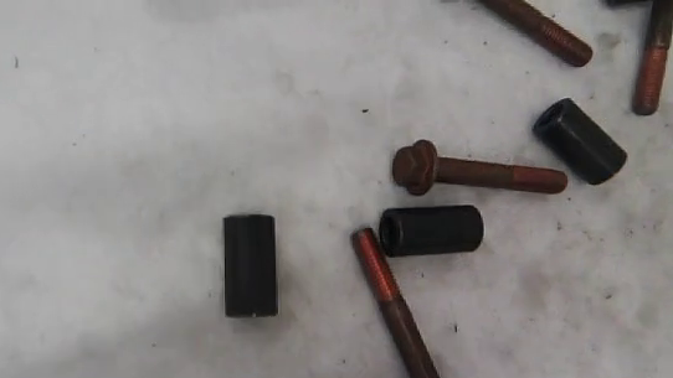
Give a pixel on a long rusty bolt, and its distance along the optical axis in centimetres. -> 406,325, 22.1 centimeters
At which pixel can you see a lone black sleeve, and how far away, in centimetres? -> 248,265, 20.2 centimeters
